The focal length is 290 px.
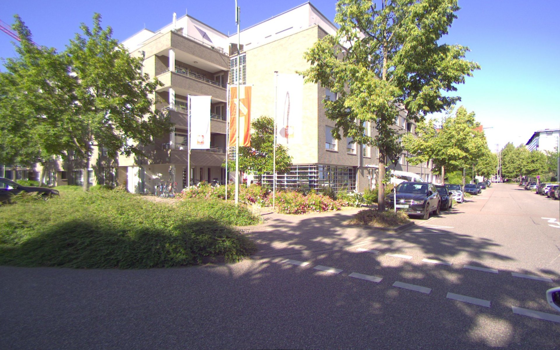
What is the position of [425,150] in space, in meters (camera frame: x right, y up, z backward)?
(11.37, 2.05, -22.74)

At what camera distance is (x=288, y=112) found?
1307 cm

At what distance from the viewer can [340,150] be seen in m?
24.4

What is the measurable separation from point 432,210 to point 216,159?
17.6 meters

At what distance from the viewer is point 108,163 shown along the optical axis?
1112 inches

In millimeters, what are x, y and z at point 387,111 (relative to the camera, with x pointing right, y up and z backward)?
(3902, 2336, -10607)

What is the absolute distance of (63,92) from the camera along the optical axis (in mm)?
18585

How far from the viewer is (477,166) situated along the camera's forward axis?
71.8m

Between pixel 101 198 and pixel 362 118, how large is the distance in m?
8.09

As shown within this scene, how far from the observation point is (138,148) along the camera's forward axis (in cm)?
2076

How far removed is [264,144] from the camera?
1603 centimetres

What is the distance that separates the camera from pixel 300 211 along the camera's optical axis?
1243 centimetres

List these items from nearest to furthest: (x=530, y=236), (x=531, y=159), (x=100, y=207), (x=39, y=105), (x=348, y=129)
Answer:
(x=100, y=207), (x=530, y=236), (x=348, y=129), (x=39, y=105), (x=531, y=159)

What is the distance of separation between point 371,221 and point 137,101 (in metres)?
13.8

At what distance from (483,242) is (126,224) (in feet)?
27.9

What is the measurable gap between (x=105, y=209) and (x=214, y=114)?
2057cm

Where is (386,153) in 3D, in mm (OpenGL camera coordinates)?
(3877, 850, -10614)

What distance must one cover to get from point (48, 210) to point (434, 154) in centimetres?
2366

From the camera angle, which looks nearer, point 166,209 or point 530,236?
point 166,209

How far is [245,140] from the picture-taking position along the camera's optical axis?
586 inches

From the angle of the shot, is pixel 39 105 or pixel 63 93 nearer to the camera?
pixel 39 105

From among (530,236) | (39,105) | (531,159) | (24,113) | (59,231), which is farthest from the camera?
(531,159)

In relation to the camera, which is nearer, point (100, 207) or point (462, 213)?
point (100, 207)
